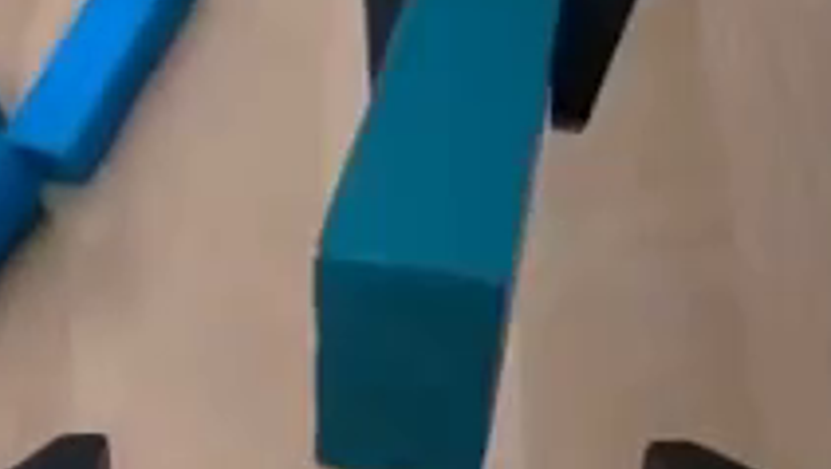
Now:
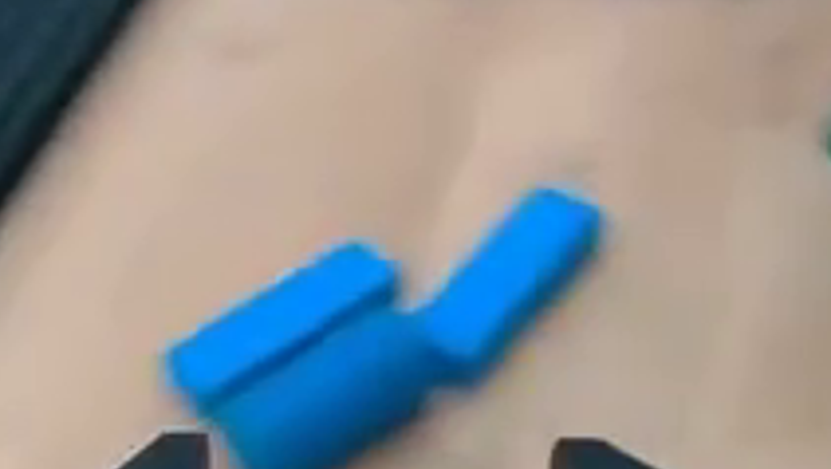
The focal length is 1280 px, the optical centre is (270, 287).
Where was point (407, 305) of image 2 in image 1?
[7, 114]
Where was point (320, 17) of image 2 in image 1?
out of view
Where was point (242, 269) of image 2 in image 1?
out of view
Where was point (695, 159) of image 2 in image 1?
out of view
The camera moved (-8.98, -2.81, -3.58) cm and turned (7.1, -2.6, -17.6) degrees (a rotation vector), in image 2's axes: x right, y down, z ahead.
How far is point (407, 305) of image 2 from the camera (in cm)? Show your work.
Same point in image 1: (7, 114)
Lens distortion: small
With the camera's turn undone = (7, 114) rotated by (-7.1, 2.6, 17.6) degrees = (108, 211)
Disparity in x = 108 − 407 = -299 px
Pixels from centre = 108 − 270 = -162 px
Depth = (focal length × move right − pixels from centre × move ahead) ÷ disparity = (1280 × (-8.98) − (-162) × (-3.58)) ÷ (-299) = (-11494.4 − 579.96) ÷ (-299) = -12074.36 ÷ (-299) = 40.4 cm
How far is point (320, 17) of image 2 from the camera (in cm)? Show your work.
Same point in image 1: out of view, so can't triangulate
Depth by eye ≈ 52.9 cm
